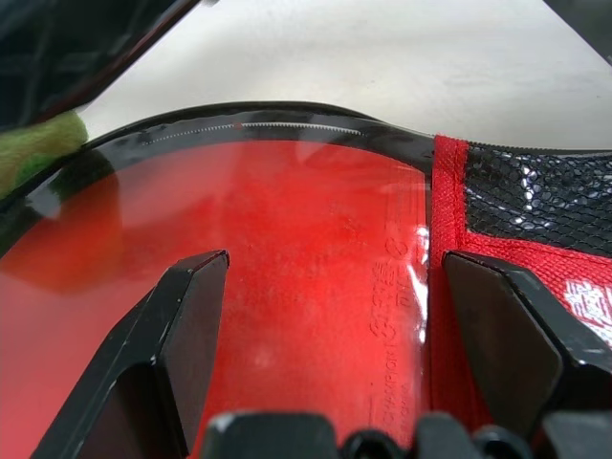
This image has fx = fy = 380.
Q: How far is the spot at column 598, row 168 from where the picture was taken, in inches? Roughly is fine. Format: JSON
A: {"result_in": 5}
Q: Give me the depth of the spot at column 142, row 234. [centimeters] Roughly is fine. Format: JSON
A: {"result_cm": 14}
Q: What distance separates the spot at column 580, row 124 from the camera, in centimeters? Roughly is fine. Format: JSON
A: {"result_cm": 18}
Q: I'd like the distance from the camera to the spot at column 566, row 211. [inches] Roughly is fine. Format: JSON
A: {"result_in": 4}
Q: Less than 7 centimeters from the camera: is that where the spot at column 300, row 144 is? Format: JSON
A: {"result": false}
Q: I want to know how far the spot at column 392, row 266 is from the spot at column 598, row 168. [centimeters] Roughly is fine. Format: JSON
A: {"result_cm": 7}
